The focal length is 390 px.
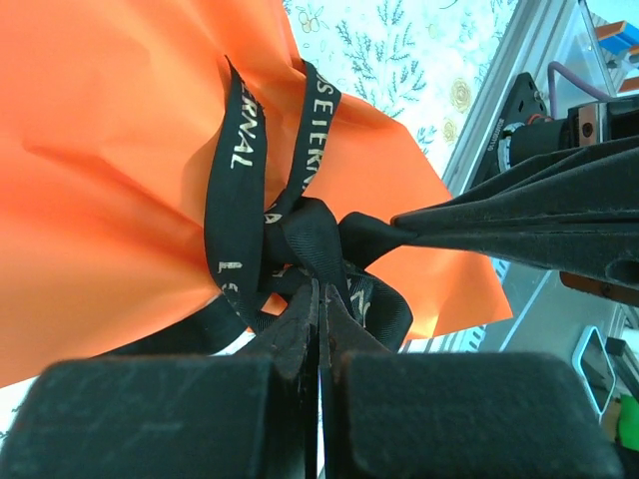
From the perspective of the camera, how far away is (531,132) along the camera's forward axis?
388 mm

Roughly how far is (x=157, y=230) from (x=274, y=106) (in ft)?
0.272

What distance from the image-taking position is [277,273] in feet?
0.554

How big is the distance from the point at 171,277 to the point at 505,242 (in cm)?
13.2

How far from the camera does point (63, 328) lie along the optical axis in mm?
148

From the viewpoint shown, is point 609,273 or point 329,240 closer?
point 609,273

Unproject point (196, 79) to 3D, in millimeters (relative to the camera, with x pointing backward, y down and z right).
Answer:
(-163, -67, -50)

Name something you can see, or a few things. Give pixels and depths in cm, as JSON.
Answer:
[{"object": "black ribbon", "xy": [240, 200], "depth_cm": 16.4}, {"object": "paper", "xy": [120, 150], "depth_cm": 15.1}]

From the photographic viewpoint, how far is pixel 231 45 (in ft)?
0.581

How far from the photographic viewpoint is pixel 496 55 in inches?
16.39

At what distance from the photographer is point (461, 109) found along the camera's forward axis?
0.381m

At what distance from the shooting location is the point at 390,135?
0.229 meters

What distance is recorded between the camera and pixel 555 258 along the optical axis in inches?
4.91

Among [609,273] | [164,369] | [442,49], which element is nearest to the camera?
[164,369]

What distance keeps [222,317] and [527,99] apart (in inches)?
17.06

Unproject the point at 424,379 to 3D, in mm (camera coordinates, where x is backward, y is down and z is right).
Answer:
(-32, 12, 9)

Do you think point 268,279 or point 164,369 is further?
point 268,279

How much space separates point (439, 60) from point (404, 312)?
280mm
